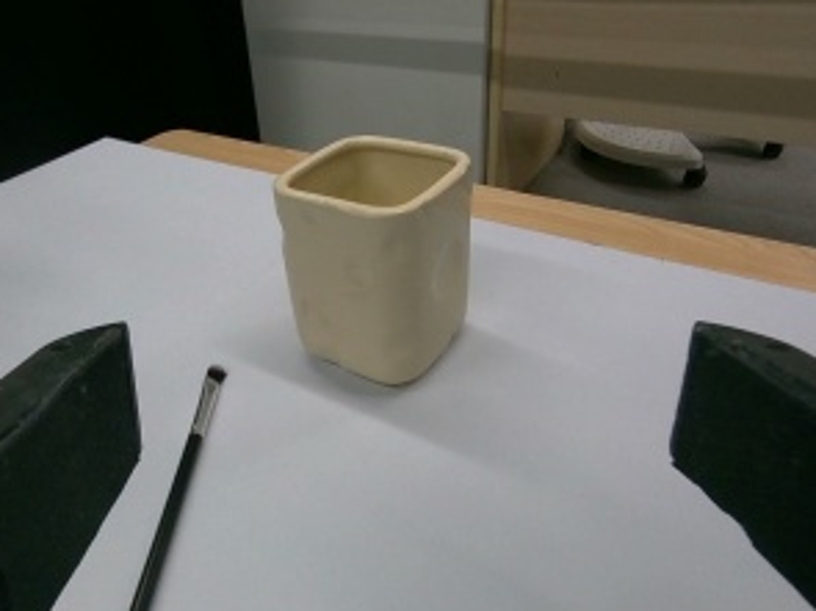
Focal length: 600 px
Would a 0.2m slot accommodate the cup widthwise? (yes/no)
yes
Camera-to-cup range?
0.271m
